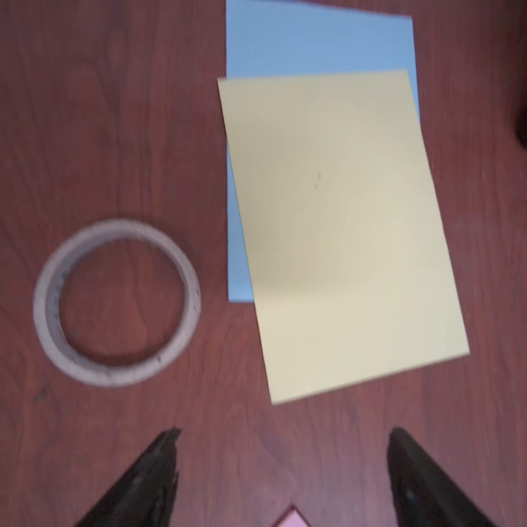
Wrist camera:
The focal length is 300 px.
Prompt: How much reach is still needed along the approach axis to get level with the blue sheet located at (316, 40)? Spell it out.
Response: Nine inches

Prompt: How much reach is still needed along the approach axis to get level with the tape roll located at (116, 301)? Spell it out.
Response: Four inches

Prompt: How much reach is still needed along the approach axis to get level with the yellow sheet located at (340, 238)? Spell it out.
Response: Five inches

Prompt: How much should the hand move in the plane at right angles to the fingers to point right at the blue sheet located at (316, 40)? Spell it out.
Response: Right by one inch, up by five inches

